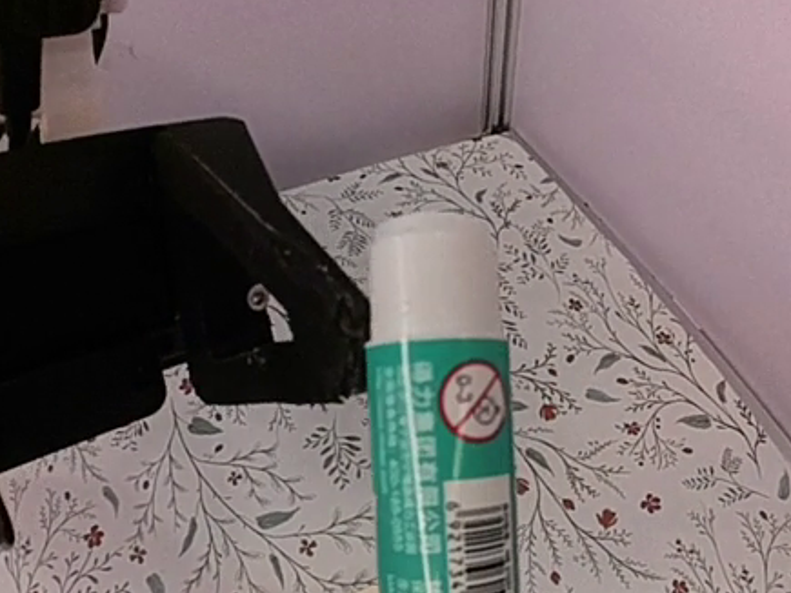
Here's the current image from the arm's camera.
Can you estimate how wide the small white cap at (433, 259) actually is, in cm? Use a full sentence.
The width across the small white cap at (433, 259) works out to 1.7 centimeters.
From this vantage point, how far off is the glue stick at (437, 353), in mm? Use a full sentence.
In camera coordinates, the glue stick at (437, 353) has a depth of 77 millimeters.
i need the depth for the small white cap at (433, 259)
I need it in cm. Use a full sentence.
In camera coordinates, the small white cap at (433, 259) has a depth of 7.9 centimeters.
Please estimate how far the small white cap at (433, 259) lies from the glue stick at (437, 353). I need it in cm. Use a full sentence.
The 3D distance between the small white cap at (433, 259) and the glue stick at (437, 353) comes to 1.2 centimeters.
